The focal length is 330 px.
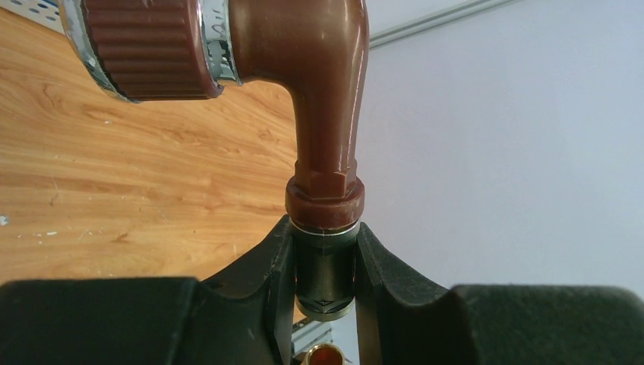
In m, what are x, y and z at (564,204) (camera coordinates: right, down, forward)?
(0.520, 0.040, 0.712)

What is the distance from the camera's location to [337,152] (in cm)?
10.0

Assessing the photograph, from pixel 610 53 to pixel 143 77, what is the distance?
3.118 feet

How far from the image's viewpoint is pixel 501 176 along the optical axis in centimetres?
76.9

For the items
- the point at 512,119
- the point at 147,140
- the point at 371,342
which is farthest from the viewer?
the point at 512,119

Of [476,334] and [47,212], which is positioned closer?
[476,334]

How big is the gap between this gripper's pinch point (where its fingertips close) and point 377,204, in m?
0.747

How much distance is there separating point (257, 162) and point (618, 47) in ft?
2.704

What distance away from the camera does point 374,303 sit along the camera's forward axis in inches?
2.90

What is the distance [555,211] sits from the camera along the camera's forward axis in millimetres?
717

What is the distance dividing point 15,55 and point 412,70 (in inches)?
31.39

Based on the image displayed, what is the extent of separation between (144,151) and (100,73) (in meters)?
0.428

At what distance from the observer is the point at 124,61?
3.07 inches

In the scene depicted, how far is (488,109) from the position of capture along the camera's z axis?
79.7 centimetres

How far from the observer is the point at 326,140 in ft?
0.319

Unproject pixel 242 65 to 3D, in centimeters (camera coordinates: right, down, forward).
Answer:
(-2.2, -3.1, 8.5)

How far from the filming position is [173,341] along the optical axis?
0.034 metres

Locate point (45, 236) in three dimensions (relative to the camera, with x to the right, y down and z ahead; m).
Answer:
(-0.291, 0.053, 0.334)

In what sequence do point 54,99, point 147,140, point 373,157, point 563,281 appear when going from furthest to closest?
point 373,157 > point 563,281 > point 147,140 > point 54,99

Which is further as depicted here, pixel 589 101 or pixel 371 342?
pixel 589 101

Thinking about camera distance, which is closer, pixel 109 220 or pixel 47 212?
pixel 47 212

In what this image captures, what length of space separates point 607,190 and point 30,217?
0.958 meters

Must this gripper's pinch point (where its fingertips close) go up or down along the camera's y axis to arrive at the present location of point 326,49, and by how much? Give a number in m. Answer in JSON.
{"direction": "up", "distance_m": 0.053}

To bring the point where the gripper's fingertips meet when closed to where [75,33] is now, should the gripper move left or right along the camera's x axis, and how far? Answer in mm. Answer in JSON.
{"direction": "left", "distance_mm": 57}

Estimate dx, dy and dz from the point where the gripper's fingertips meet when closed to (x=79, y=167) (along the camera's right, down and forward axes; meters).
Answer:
(-0.287, -0.039, 0.226)

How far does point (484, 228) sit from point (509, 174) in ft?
0.458

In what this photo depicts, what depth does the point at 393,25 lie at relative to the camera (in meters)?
0.888
